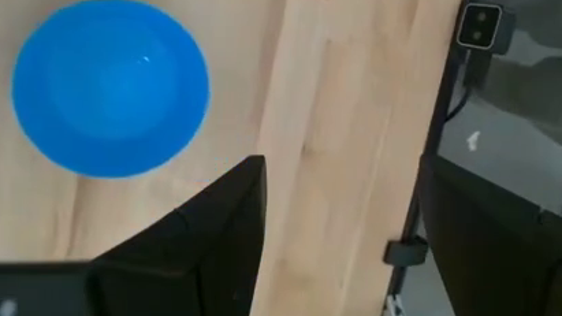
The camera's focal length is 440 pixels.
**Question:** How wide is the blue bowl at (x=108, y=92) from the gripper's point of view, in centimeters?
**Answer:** 12.0 cm

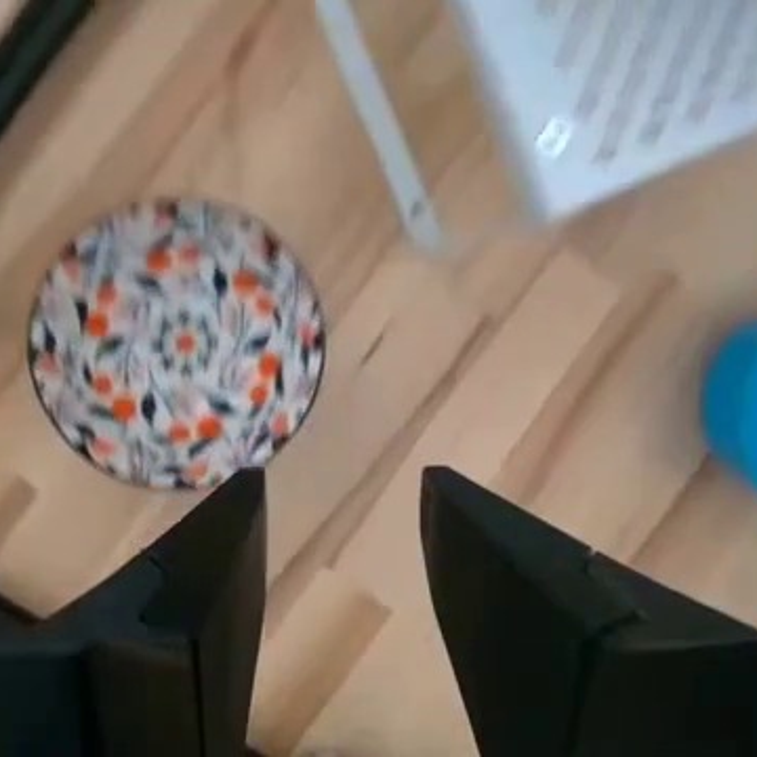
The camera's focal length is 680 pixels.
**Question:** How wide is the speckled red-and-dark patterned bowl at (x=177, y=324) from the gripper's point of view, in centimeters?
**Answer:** 12.2 cm

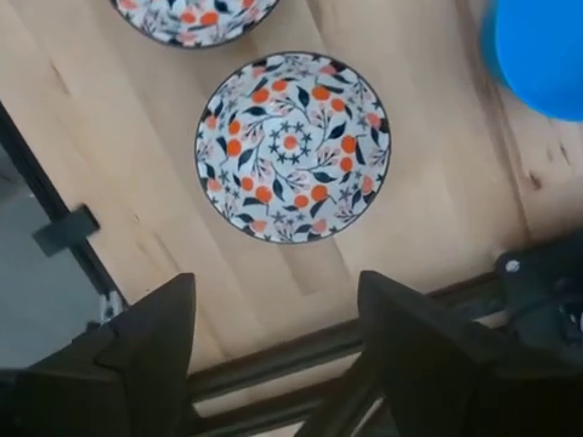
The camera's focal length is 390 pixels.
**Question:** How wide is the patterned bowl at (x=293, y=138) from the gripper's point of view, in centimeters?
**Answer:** 12.0 cm

